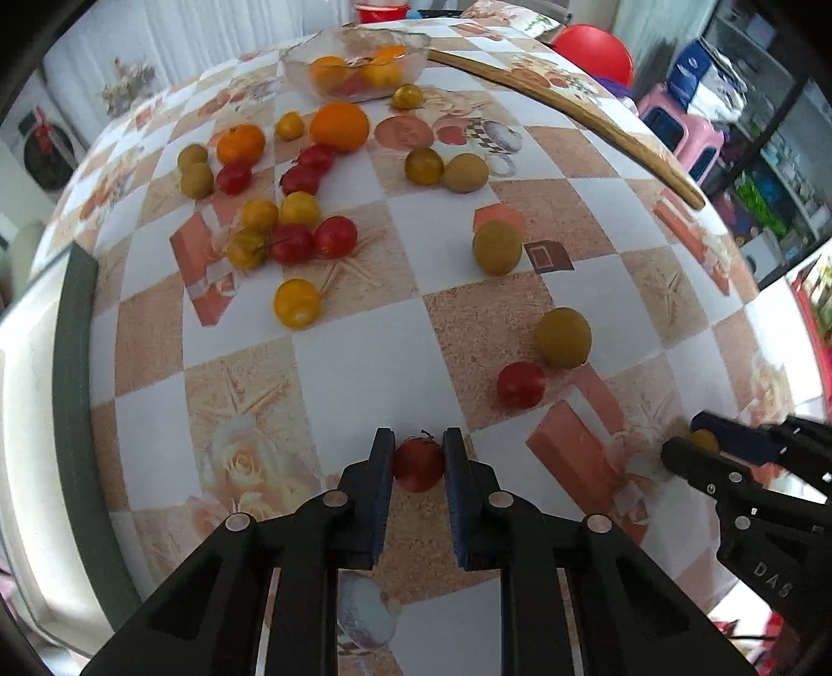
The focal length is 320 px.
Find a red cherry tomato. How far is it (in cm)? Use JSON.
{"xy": [293, 243], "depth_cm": 13.8}
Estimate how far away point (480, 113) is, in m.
0.201
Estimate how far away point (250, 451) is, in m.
0.123
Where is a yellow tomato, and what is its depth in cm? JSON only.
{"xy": [296, 303], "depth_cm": 12.9}
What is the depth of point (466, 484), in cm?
8.7
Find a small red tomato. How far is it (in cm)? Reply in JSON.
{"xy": [521, 384], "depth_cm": 12.2}
